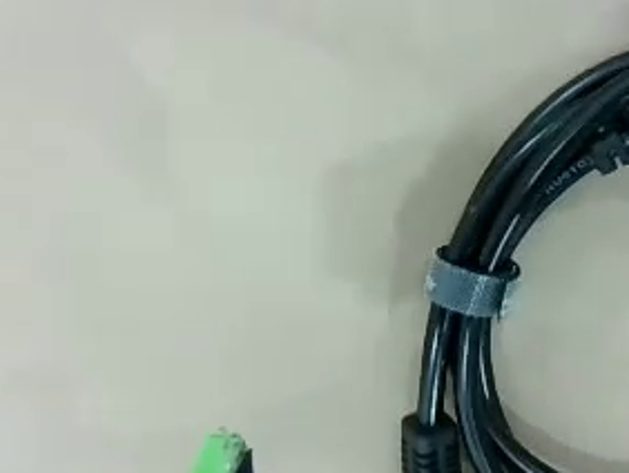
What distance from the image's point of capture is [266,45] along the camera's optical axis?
0.193m

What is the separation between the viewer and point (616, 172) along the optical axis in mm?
188

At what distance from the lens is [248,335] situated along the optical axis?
22.0 centimetres

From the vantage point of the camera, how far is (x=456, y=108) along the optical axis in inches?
7.46

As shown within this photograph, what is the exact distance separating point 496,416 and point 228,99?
0.105 meters

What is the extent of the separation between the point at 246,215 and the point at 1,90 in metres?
0.077

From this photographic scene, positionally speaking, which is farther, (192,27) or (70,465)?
(70,465)

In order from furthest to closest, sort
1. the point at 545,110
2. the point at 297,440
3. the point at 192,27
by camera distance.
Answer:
1. the point at 297,440
2. the point at 192,27
3. the point at 545,110

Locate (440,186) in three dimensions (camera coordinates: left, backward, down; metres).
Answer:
(-0.031, -0.197, -0.012)

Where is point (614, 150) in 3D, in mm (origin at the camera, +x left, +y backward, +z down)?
(-64, -166, -19)

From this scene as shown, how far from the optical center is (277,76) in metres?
0.195

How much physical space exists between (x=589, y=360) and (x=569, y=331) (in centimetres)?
1.1

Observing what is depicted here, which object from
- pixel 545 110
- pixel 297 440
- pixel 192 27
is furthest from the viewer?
pixel 297 440

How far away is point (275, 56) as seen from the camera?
193 mm

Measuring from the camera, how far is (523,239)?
197 mm

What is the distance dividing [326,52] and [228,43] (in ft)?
0.080

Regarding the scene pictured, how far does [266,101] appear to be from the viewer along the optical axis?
197mm

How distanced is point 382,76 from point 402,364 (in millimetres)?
77

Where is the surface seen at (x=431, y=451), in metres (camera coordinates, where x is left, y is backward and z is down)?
(-0.028, -0.196, 0.054)

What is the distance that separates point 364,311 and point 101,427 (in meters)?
0.093

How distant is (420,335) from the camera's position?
8.30 inches

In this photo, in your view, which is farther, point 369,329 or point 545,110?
point 369,329

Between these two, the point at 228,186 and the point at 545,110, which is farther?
the point at 228,186
